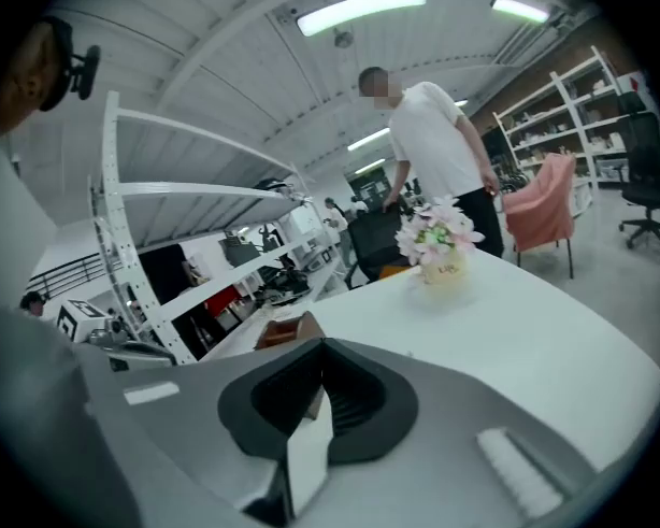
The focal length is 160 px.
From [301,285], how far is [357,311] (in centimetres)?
74.9

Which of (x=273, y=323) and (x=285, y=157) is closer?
(x=273, y=323)

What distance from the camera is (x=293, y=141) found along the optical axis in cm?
272.8

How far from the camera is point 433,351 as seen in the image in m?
0.225

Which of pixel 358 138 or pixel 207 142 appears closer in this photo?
pixel 207 142

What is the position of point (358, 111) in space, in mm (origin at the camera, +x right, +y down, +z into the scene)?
(588, -2999, 2452)

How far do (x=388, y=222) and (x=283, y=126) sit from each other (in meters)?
2.519

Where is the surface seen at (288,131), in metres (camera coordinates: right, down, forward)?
(-0.693, -2.258, 2.250)

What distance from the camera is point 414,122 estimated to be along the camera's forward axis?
683 mm

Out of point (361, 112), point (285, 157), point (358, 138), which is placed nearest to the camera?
point (361, 112)

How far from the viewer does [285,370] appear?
6.5cm

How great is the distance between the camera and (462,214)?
1.001 ft

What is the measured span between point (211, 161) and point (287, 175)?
44.08 inches

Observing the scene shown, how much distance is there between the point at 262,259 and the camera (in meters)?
0.808

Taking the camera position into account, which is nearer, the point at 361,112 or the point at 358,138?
the point at 361,112

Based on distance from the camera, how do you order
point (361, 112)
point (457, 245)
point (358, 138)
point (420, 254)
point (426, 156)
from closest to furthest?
point (457, 245)
point (420, 254)
point (426, 156)
point (361, 112)
point (358, 138)

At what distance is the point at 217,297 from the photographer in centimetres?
193.9

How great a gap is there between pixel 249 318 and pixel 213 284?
0.780 m

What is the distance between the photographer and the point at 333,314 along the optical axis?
1.645 ft

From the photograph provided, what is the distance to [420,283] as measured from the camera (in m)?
0.420

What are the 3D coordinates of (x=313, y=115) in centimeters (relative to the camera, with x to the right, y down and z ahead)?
(-25.5, -242.7, 207.8)

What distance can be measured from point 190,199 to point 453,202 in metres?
1.038

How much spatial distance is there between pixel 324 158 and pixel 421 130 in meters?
4.098
